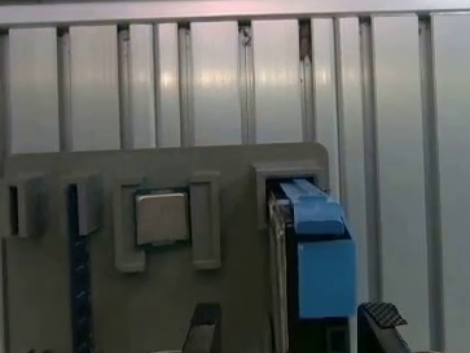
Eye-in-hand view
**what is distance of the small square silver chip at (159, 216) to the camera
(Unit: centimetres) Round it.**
around 32 cm

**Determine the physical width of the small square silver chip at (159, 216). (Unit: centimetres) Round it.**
around 3 cm

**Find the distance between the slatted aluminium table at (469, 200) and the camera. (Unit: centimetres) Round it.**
around 34 cm

